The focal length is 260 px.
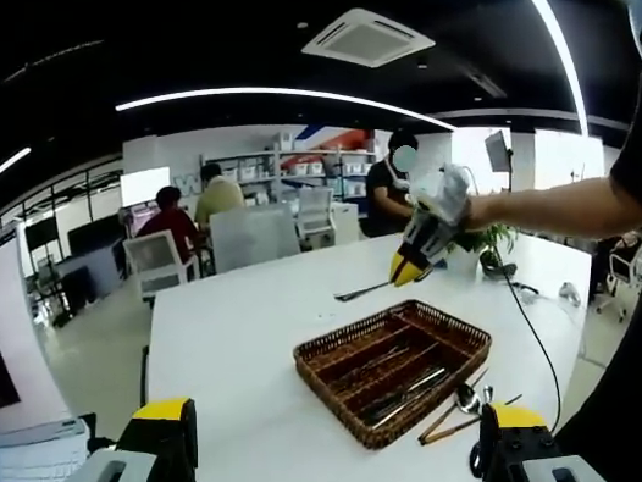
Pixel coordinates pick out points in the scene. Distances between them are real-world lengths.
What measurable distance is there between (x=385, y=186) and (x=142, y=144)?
507.5cm

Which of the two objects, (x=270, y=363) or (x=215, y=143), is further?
(x=215, y=143)

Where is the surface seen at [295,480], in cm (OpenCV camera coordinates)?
(-4.3, 31.6, 23.4)

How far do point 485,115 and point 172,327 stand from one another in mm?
6408

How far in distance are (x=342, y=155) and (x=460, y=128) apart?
2.96 meters

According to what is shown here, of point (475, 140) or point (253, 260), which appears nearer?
point (253, 260)

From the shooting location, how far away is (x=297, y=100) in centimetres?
478.9

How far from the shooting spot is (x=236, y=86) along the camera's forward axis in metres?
3.41

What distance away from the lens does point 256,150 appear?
206.59 inches

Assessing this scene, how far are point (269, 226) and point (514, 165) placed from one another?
5.48 metres

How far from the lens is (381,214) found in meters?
1.77

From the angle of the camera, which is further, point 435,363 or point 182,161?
point 182,161

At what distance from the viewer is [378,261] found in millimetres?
1088

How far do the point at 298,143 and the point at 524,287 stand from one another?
5562 millimetres

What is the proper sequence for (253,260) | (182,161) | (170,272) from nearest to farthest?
(253,260) < (170,272) < (182,161)

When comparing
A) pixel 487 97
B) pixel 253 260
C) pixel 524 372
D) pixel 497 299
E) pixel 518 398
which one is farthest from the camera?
pixel 487 97

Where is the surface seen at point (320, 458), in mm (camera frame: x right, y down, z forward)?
(-8, 305, 270)

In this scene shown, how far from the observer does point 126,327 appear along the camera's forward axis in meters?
2.14

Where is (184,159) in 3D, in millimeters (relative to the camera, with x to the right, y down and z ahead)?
(-2830, -1790, 4667)

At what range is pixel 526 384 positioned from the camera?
1.055 ft

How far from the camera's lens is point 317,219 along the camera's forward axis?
10.163 feet

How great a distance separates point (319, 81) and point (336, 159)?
145.9cm

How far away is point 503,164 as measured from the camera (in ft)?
5.79
